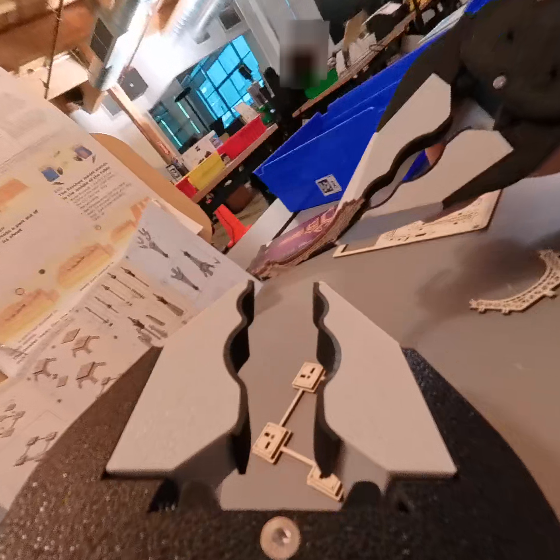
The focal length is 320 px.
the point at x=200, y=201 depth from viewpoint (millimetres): 2022
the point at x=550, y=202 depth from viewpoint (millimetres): 252
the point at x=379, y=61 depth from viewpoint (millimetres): 3594
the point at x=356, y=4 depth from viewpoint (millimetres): 4550
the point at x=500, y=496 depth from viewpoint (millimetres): 55
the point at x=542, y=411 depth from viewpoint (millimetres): 144
